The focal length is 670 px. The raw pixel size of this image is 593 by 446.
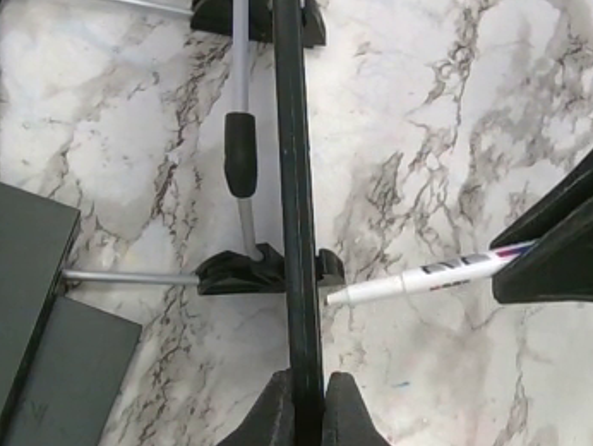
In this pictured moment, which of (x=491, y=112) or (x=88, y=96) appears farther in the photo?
(x=491, y=112)

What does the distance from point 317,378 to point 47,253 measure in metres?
0.180

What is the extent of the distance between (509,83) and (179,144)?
22.1 cm

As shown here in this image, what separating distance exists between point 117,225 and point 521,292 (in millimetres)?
195

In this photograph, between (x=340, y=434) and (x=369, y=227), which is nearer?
(x=340, y=434)

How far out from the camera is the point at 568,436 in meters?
0.371

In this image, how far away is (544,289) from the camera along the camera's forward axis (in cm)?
23.6

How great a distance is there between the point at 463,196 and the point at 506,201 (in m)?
0.030

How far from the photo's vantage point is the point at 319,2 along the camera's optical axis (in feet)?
1.354

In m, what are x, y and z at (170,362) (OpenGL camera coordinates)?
(-0.060, -0.067, -0.319)

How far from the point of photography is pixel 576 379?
0.385m

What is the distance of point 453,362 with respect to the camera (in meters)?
0.364

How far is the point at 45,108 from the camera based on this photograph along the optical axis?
1.122 feet

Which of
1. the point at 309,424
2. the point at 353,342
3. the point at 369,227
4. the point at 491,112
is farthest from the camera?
the point at 491,112

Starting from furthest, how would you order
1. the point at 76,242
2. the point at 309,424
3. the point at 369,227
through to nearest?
the point at 369,227
the point at 76,242
the point at 309,424

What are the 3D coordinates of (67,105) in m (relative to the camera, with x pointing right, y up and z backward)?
(-0.111, 0.056, -0.346)

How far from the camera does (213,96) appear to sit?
14.62 inches

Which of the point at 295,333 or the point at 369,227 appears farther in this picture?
the point at 369,227

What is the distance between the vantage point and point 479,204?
1.322 ft

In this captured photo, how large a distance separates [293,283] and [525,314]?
303mm

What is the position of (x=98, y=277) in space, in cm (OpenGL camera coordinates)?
(-9.2, -2.6, -32.0)

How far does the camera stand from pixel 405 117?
406mm

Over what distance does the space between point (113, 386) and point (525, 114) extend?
0.306 metres
